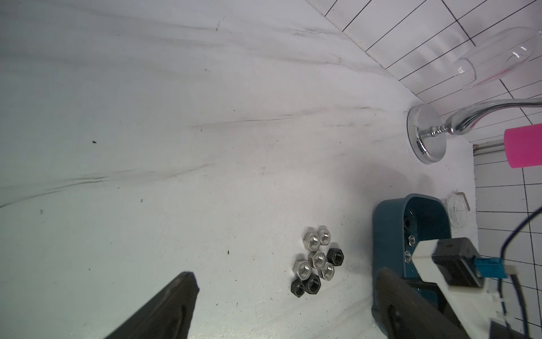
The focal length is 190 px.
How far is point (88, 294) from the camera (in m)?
0.174
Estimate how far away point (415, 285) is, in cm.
22.0
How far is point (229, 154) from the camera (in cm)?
25.4
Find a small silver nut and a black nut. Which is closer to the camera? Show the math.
Small silver nut: at (302, 266), depth ~ 28.3 cm
Black nut: at (336, 257), depth ~ 31.5 cm
Compare the depths: 28.3 < 31.5
Closer to the camera: small silver nut
